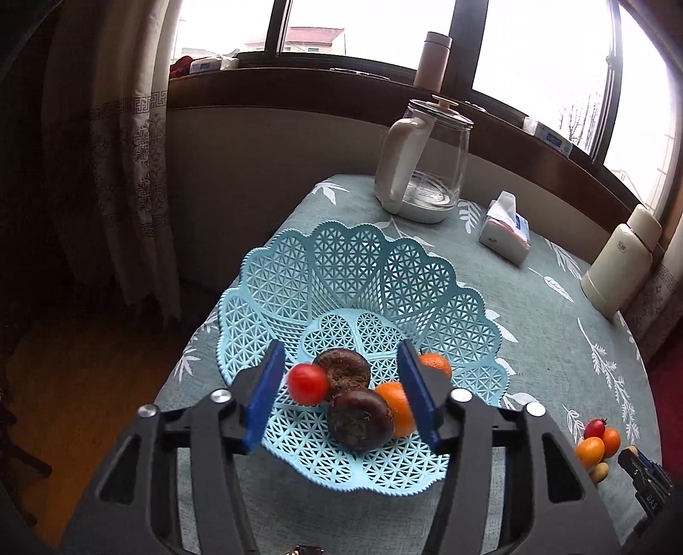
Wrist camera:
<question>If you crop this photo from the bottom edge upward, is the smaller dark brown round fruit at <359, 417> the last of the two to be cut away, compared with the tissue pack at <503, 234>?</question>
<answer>no</answer>
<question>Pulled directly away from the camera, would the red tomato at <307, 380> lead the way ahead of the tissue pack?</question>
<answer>no</answer>
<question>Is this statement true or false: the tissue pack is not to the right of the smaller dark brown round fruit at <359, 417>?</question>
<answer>false</answer>
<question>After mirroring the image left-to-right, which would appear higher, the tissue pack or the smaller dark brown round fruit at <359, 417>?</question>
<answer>the tissue pack</answer>
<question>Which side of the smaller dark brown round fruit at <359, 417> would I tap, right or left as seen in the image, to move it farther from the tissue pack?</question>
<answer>right</answer>
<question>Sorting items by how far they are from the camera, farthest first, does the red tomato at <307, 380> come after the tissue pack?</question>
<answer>yes</answer>
